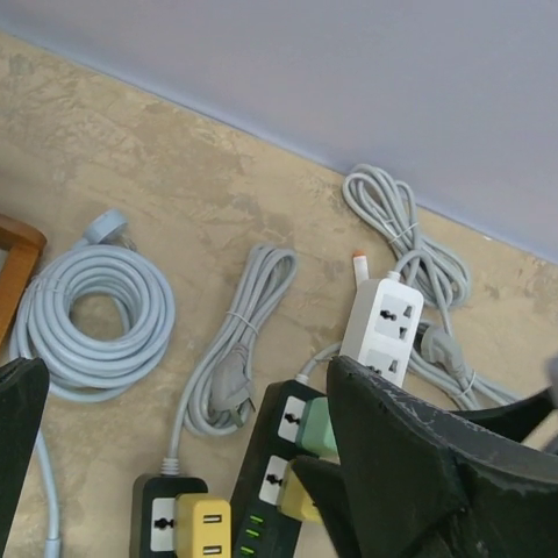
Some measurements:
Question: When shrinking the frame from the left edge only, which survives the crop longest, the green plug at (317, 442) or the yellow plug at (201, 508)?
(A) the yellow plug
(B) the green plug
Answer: (B)

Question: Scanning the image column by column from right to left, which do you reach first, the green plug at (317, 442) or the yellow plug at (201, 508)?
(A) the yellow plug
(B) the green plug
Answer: (B)

